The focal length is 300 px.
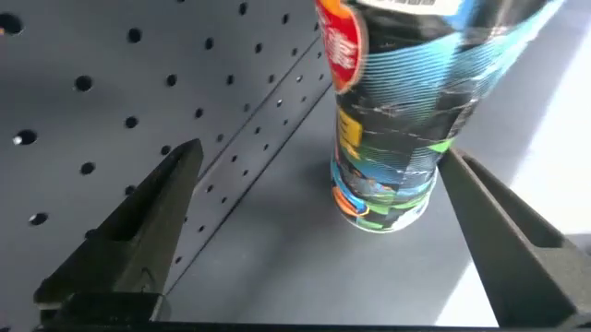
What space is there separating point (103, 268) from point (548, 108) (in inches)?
11.49

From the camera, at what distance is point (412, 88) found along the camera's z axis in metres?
0.081

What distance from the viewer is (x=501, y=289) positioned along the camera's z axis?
0.276 feet

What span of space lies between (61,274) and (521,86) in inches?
11.95

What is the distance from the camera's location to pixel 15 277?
0.105 metres

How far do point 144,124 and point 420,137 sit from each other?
10.2 cm

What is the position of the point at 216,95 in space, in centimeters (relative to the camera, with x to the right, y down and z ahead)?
(-3.7, -3.6, 14.5)

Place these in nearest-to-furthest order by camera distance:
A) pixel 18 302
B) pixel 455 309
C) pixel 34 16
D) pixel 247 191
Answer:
pixel 34 16 → pixel 18 302 → pixel 455 309 → pixel 247 191

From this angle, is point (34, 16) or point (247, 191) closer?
point (34, 16)

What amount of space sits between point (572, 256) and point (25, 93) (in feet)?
0.487

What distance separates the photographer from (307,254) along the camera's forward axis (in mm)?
198

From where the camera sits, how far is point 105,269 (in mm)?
70

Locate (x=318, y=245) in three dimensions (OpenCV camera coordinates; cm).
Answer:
(1.5, 4.9, 20.0)

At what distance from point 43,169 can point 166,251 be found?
0.157 ft

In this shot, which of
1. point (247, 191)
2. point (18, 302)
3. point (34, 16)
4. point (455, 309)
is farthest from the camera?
point (247, 191)

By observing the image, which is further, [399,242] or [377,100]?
[399,242]

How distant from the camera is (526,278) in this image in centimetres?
7.4

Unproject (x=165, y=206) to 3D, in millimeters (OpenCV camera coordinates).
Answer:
(-39, 11, 92)

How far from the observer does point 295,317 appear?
0.183 m

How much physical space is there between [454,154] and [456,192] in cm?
1.4

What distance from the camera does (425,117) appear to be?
8.9 centimetres

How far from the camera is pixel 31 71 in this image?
83 mm

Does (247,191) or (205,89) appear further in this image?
(247,191)
